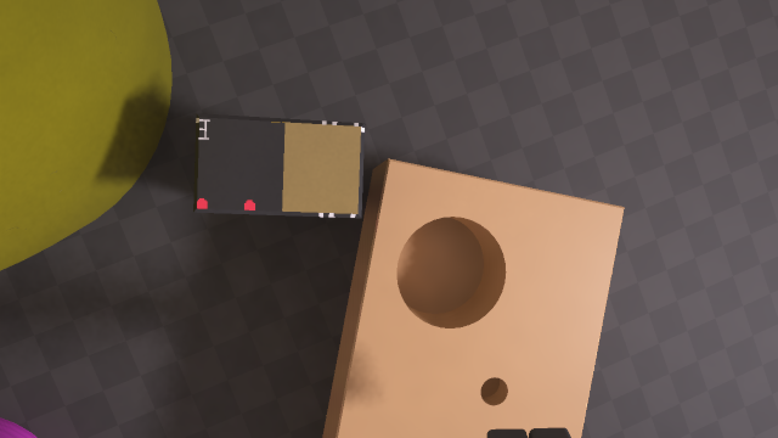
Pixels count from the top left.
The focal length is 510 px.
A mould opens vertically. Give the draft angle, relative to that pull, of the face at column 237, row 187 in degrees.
90°.
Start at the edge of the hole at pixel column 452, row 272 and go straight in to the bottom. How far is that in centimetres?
2cm.
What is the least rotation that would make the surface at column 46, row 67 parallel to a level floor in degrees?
87°.
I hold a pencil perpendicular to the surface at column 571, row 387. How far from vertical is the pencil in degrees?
0°.
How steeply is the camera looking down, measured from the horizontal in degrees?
82°.
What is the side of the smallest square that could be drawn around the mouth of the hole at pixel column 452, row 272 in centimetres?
3cm.
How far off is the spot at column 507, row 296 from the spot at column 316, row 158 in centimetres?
7cm.
